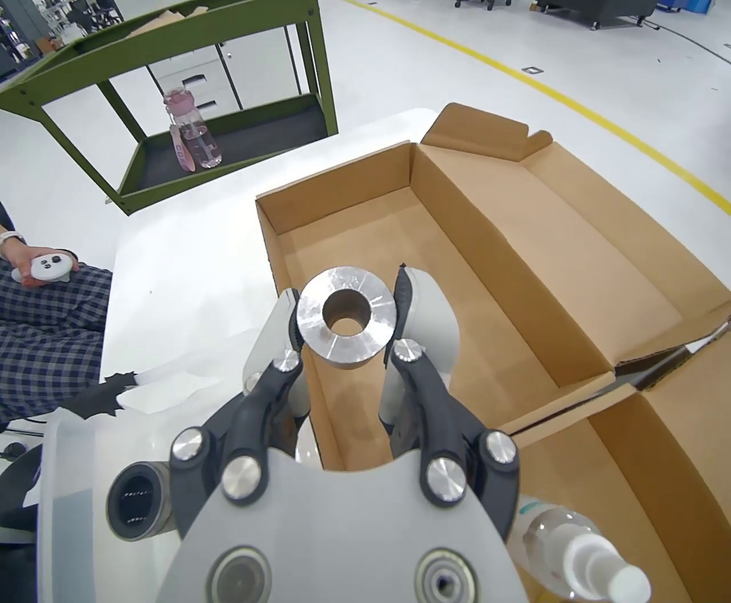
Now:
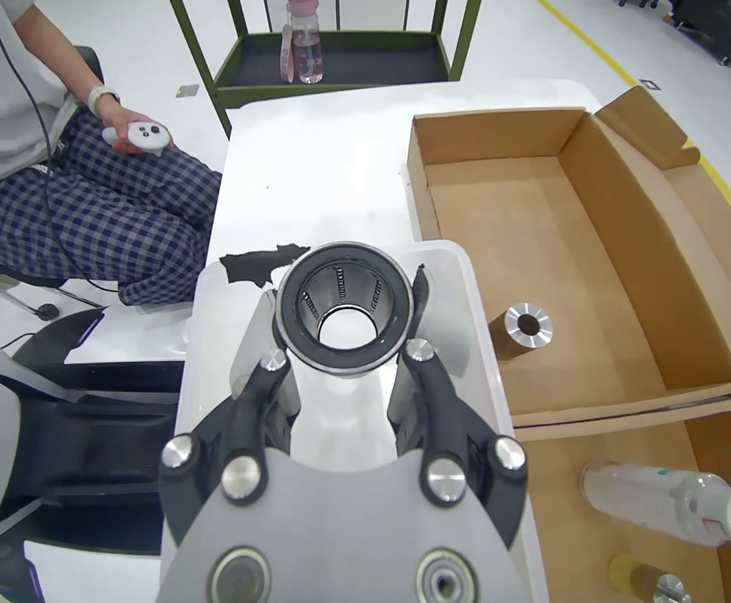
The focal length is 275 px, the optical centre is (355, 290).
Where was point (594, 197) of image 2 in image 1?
[443, 216]
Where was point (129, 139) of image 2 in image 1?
[33, 275]
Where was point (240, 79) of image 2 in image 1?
[146, 181]
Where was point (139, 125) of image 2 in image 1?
[41, 259]
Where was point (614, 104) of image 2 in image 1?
[435, 127]
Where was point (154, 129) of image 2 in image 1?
[55, 259]
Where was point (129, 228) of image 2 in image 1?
[48, 359]
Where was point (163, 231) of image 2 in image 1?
[81, 352]
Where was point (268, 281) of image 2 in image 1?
[118, 408]
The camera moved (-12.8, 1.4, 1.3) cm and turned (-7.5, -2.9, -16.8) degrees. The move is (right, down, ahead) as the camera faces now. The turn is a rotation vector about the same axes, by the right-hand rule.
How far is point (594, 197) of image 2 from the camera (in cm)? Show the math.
Same point in image 1: (443, 216)
Lens distortion: too large to triangulate
Depth ≈ 29.8 cm
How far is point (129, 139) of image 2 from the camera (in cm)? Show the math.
Same point in image 1: (33, 275)
Lens distortion: too large to triangulate
Depth ≈ 47.2 cm
